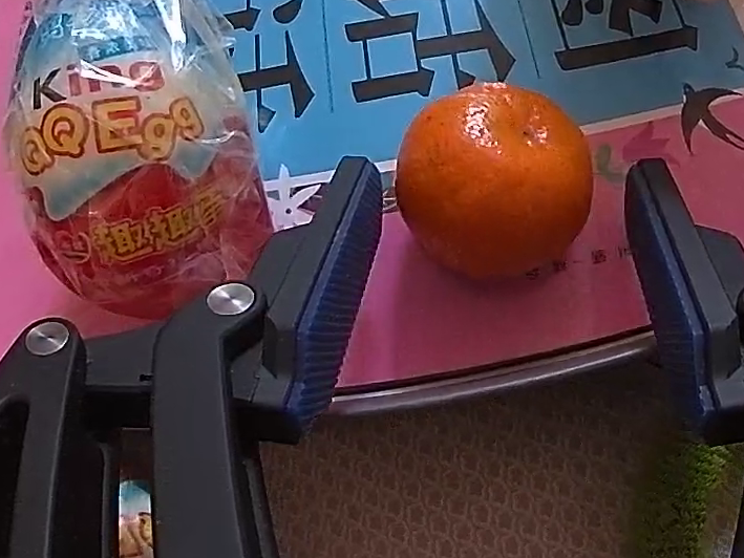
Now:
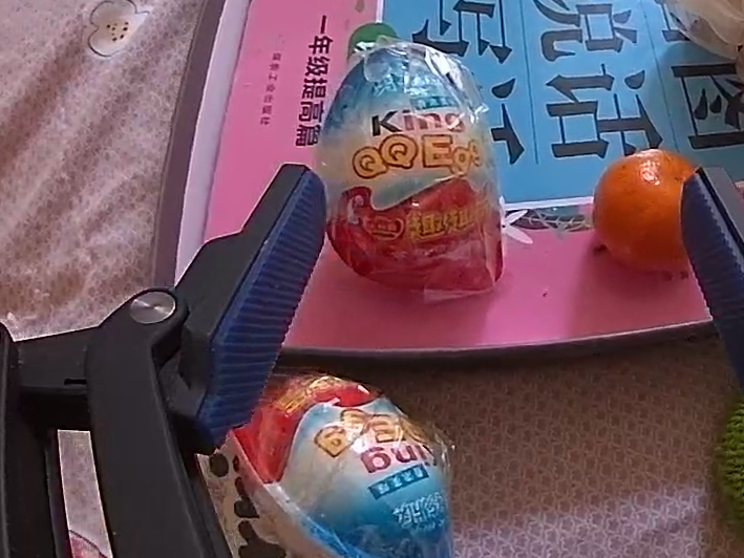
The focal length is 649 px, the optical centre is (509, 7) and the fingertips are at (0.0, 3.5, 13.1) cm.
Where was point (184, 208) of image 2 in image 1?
out of view
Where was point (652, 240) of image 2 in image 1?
[485, 232]
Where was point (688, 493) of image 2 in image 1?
out of view
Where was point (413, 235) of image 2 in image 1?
[107, 255]
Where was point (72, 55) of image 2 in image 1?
out of view
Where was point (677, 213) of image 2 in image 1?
[522, 188]
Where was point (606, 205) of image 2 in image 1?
[408, 181]
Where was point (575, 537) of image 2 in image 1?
out of view
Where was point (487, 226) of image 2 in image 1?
[228, 227]
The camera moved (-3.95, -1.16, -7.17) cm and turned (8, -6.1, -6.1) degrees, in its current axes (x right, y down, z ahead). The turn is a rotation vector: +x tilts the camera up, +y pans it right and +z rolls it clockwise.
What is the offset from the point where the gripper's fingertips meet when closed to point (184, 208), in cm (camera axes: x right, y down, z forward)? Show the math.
In image 1: out of view, so can't triangulate
Depth by eye ~ 18.8 cm
Right of the camera ~ -10.8 cm
Down from the camera ~ 6.6 cm
Offset = (right, down, depth) - fingertips = (-10.8, 6.6, 18.8) - (0.0, 3.5, 13.1) = (-10.8, 3.1, 5.7) cm
If I closed now, would that point be between the fingertips? no
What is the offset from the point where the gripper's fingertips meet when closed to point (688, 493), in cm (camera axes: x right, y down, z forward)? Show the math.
In image 1: out of view, so can't triangulate
Depth by eye ~ 14.5 cm
Right of the camera ~ 5.2 cm
Down from the camera ~ 14.2 cm
Offset = (right, down, depth) - fingertips = (5.2, 14.2, 14.5) - (0.0, 3.5, 13.1) = (5.2, 10.7, 1.4) cm
If I closed now, would that point be between the fingertips? no
